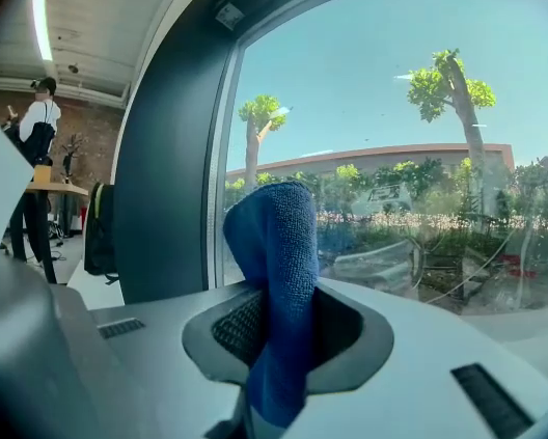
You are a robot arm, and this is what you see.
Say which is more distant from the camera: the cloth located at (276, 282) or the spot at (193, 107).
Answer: spot at (193, 107)
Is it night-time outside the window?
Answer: No, it is daylight outside.
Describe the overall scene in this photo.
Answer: A dark gripper holds a blue cloth over a white surface beside a large window. Outside, there are trees, plants and a low building under a clear blue sky. On the left, a person in a white top stands near a table in an indoor room with a brick wall.
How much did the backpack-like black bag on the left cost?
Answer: Can't tell from the photo.
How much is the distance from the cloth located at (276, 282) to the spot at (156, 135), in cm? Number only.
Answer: 21.2
